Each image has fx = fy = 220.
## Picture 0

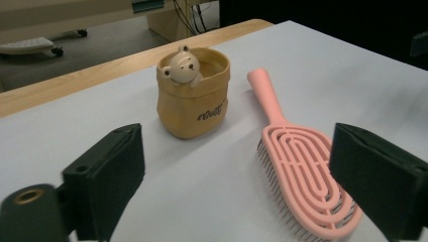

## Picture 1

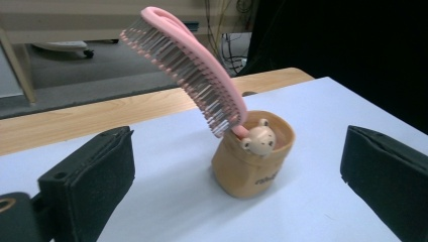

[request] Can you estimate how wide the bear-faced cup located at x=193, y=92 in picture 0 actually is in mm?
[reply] about 74 millimeters
